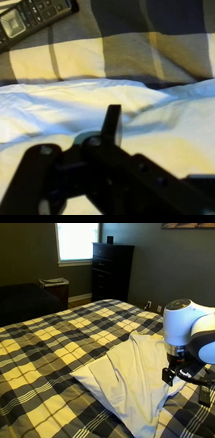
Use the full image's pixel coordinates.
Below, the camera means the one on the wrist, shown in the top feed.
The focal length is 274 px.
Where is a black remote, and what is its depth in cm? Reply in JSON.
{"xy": [23, 20], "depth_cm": 38.9}
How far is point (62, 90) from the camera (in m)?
0.390
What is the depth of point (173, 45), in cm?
35.2
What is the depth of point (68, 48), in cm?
39.4
